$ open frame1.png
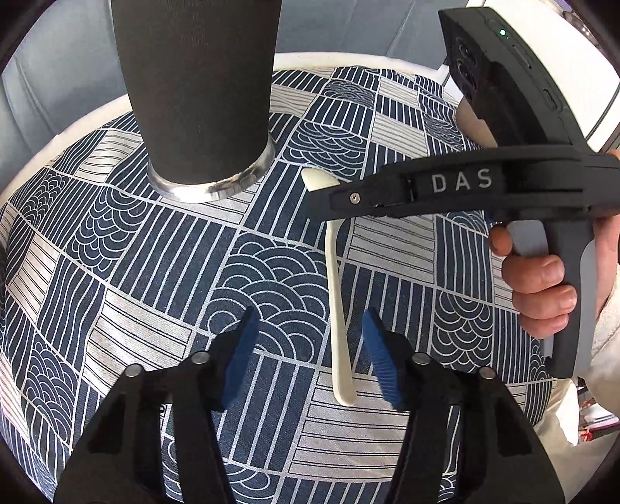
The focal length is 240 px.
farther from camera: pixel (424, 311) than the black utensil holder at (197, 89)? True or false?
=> True
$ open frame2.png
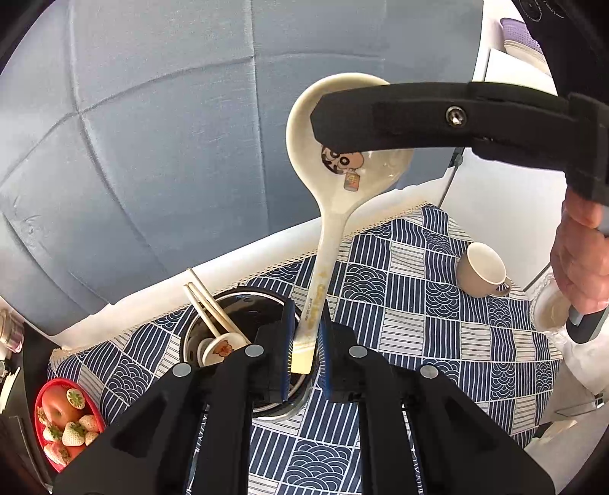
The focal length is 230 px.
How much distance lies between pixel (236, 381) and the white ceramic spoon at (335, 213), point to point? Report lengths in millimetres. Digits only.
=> 68
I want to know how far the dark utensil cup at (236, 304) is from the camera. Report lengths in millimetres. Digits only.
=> 193
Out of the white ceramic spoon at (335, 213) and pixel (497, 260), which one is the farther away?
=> pixel (497, 260)
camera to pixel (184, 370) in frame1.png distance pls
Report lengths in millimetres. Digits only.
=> 67
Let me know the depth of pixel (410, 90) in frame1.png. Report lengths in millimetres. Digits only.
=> 325
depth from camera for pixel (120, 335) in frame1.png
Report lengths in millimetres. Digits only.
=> 111
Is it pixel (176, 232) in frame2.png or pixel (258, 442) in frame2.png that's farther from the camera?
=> pixel (176, 232) in frame2.png
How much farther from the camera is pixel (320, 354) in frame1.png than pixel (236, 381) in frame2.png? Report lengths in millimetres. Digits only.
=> 70
